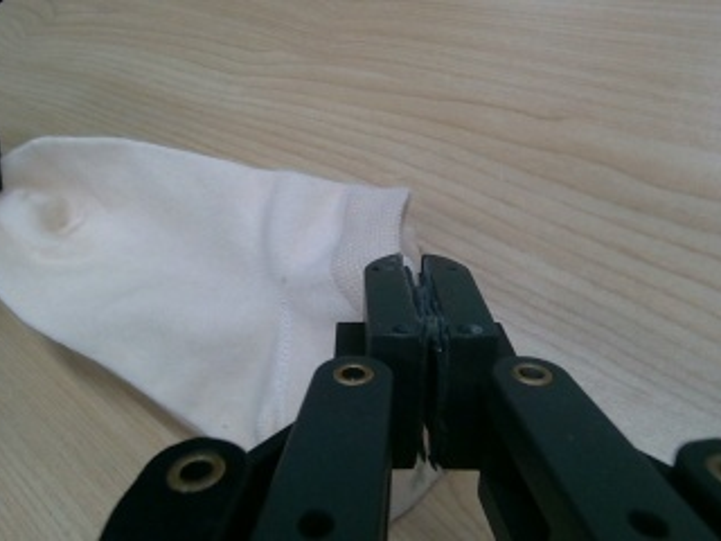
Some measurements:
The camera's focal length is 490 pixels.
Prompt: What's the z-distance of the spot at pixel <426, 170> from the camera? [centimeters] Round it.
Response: roughly 18 centimeters

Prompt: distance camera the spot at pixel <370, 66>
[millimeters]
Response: roughly 226 millimeters

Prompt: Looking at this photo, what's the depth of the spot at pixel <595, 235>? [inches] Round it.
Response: roughly 6 inches

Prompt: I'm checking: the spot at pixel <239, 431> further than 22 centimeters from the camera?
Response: no

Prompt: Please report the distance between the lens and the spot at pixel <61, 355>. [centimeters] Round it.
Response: roughly 19 centimeters

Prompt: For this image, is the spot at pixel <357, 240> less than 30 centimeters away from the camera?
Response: yes

